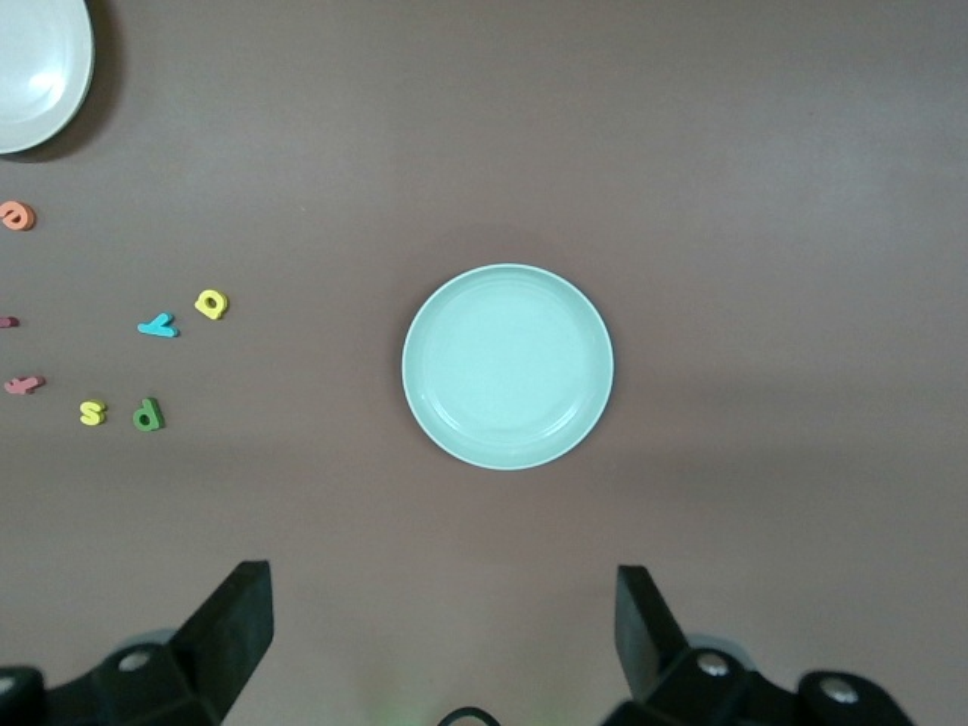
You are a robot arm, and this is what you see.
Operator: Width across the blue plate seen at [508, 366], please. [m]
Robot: 0.198 metres.
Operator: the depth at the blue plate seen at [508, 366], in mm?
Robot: 570 millimetres.
